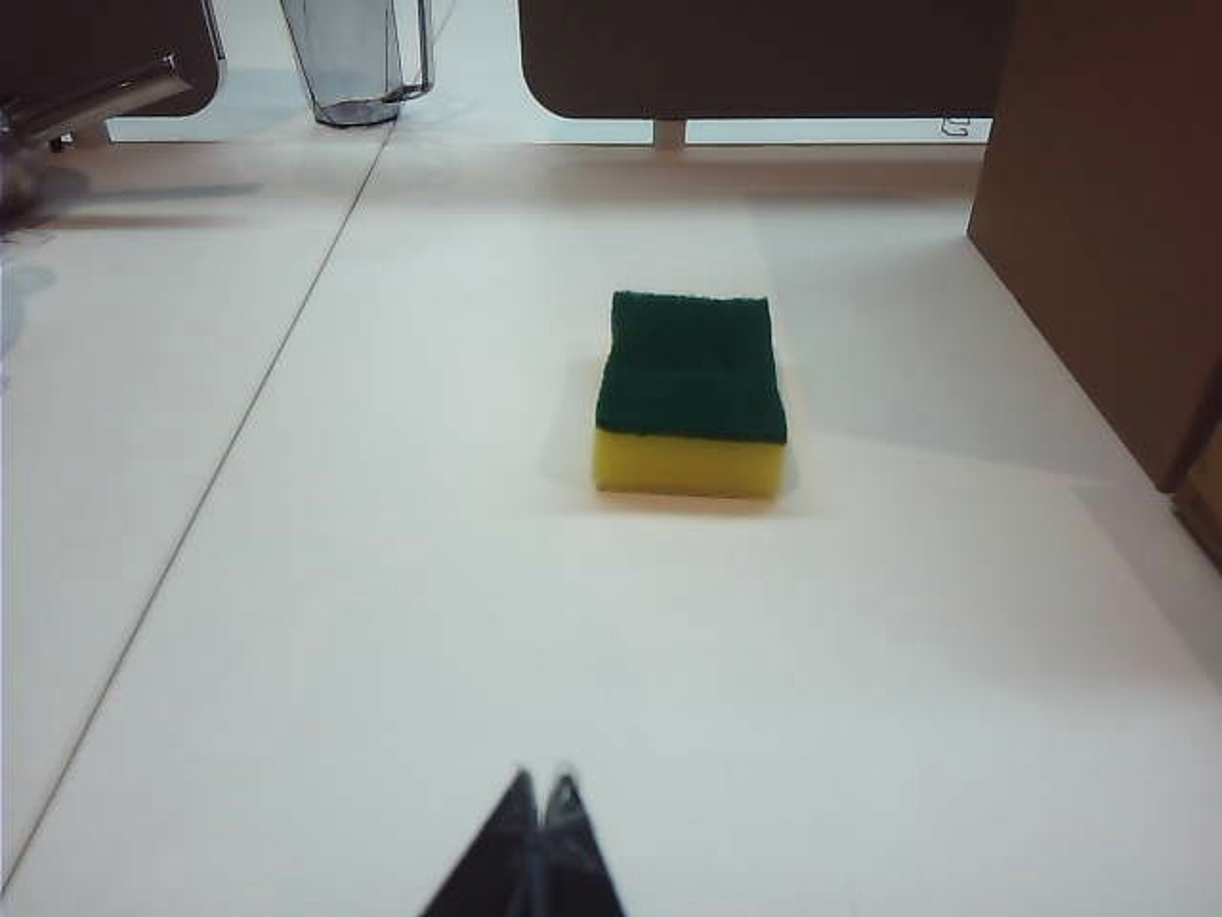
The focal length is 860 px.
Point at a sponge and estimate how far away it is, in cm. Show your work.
Pixel: (690, 421)
Edge pixels: (599, 390), (780, 399)
Size in the image = sqrt((780 - 599)**2 + (399 - 390)**2) = 181 px
Physical size ~ 6.8 cm
Depth = focal length * physical size / size in the image = 860 * 6.8 / 181 = 32.3 cm
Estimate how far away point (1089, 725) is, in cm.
24.6
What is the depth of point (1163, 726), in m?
0.245
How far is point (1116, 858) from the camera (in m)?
0.215
